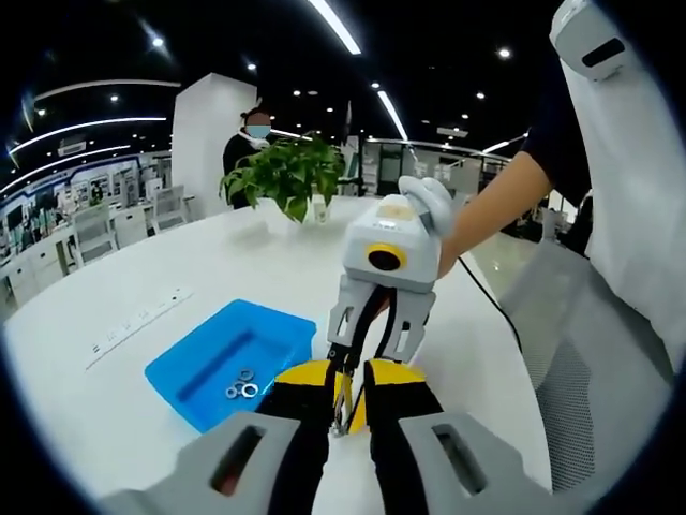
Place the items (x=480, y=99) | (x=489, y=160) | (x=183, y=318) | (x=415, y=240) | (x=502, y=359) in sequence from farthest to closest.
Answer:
1. (x=489, y=160)
2. (x=480, y=99)
3. (x=183, y=318)
4. (x=502, y=359)
5. (x=415, y=240)

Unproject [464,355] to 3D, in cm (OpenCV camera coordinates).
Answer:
(15.9, 13.1, 25.7)

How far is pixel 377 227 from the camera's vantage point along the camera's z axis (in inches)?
5.59

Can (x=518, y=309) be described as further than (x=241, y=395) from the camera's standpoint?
Yes

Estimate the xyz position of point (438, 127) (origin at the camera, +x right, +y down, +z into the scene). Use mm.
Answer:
(2305, -3322, 4675)

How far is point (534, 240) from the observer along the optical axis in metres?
3.84

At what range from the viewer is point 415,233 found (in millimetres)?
140

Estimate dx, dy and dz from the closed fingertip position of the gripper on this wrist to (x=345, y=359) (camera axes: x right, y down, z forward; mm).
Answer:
(-5, 21, 51)

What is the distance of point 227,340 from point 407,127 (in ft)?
19.69

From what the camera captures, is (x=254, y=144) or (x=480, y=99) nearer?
(x=254, y=144)

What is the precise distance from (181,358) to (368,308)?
0.683ft

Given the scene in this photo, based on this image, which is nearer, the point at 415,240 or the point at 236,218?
the point at 415,240

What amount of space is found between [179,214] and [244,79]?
2.38 meters

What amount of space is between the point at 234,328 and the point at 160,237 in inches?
30.36

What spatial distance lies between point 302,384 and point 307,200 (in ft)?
2.00

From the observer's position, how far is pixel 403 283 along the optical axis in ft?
0.56

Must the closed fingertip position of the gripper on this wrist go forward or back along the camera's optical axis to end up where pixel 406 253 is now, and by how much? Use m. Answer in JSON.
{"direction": "forward", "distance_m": 0.029}

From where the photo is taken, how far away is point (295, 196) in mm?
624

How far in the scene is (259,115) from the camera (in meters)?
1.44

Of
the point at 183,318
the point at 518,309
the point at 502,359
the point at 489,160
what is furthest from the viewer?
the point at 489,160

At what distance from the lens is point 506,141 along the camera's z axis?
4170 mm

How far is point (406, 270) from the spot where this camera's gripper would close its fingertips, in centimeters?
7.5

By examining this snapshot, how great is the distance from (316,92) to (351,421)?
4.71 meters

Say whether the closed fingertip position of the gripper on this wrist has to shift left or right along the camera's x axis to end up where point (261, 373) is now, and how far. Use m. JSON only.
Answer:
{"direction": "left", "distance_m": 0.102}

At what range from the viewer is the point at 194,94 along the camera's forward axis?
207.7 centimetres

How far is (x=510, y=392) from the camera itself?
0.18 metres

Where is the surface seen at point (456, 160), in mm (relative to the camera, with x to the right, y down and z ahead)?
(2757, -2501, 4888)
